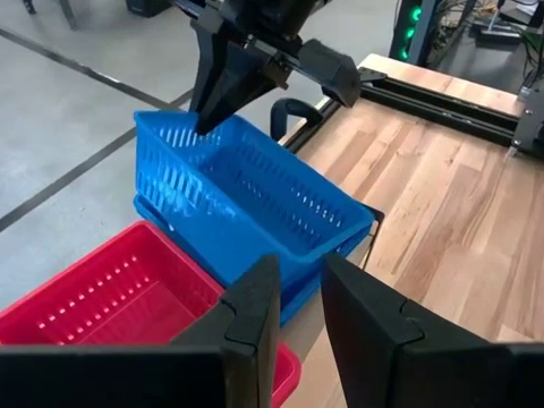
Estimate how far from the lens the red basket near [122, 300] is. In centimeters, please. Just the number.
28.0
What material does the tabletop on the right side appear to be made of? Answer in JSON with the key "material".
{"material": "wood"}
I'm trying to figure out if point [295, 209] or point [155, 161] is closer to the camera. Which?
point [155, 161]
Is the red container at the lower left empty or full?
Empty
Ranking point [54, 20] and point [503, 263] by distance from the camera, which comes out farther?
point [54, 20]
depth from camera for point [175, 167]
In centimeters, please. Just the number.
24.9
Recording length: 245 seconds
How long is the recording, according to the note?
245 seconds
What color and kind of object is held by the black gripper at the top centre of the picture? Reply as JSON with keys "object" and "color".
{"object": "basket", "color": "blue"}
